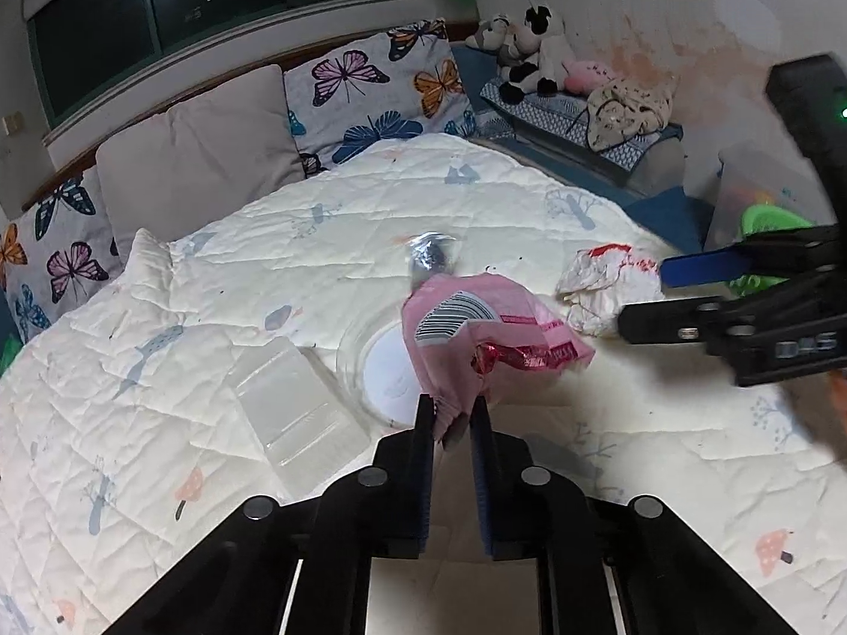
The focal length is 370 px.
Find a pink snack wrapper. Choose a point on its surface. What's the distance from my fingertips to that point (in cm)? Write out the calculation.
Where the fingertips would meet: pixel (446, 409), depth ≈ 13.1 cm
Pink snack wrapper: pixel (476, 335), depth ≈ 14.2 cm
Forward = object depth − fingertip depth = 14.2 − 13.1 = 1.1 cm
Right of the fingertips ≈ 1.2 cm
Down from the fingertips ≈ -2.6 cm
Distance = √(forward² + right² + down²) = √(1.1² + 1.2² + (-2.6)²) = 3.1 cm
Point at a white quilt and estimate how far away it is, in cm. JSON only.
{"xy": [183, 454], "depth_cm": 16.8}
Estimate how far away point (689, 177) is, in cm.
88.3
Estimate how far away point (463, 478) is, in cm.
15.8
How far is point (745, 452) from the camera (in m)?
0.142
